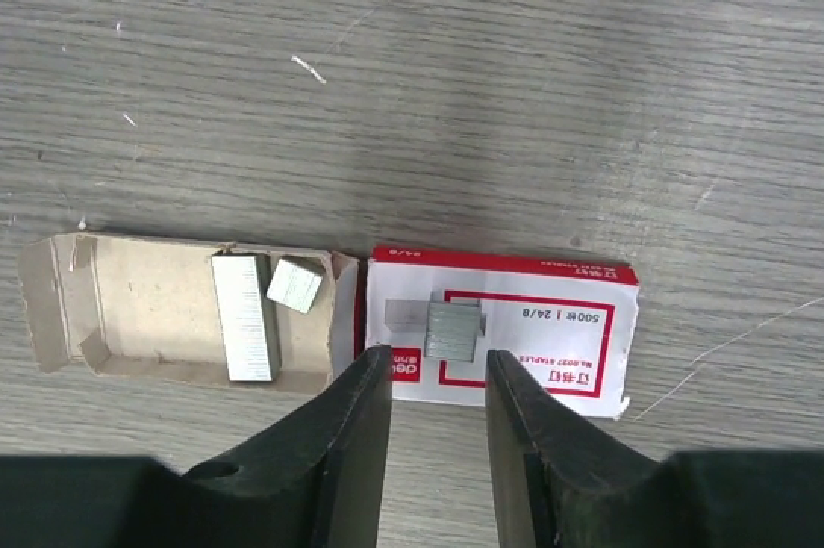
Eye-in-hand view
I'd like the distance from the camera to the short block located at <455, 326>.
150 millimeters
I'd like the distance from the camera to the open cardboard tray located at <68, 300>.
162 millimeters
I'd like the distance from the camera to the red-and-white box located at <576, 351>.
153 millimeters
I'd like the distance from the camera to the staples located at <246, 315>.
159 millimeters
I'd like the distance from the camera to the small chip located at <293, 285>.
157 millimeters
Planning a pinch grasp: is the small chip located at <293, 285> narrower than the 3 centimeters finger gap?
yes
